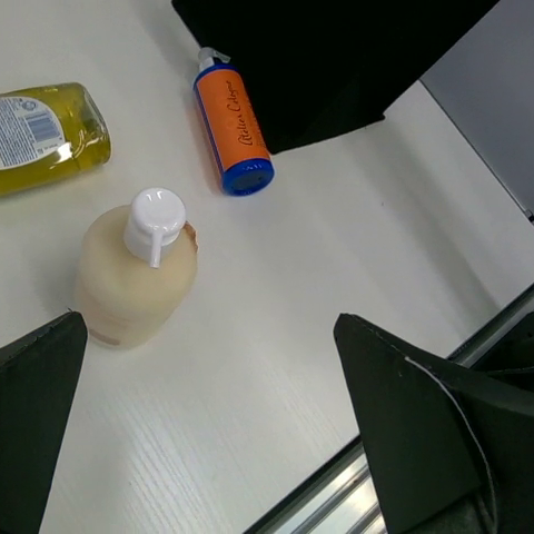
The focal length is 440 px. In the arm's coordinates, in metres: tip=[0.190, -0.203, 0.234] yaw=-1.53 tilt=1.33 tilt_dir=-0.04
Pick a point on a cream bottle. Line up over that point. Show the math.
Cream bottle: at (134, 273)
Spot straight below the gripper: (120, 411)
Error right in the picture: about -0.015 m, after correcting for the viewing angle (in raw pixels, the point is right of the landing spot)
Error up in the picture: about 0.064 m
Picture right, in the arm's axes = (cos(yaw), sin(yaw)) = (cos(-1.53), sin(-1.53)) = (0.041, -0.999)
Picture up, in the arm's axes = (-sin(yaw), cos(yaw)) = (0.999, 0.041)
Move = error right * picture right + error up * picture up = -0.015 * (0.041, -0.999) + 0.064 * (0.999, 0.041) = (0.063, 0.018) m
Target = tip + move = (0.190, -0.203) + (0.063, 0.018) = (0.253, -0.185) m
Length of the move = sqrt(0.063^2 + 0.018^2) = 0.066 m
Already lined up (within 0.02 m)? 0.066 >= 0.02, so no
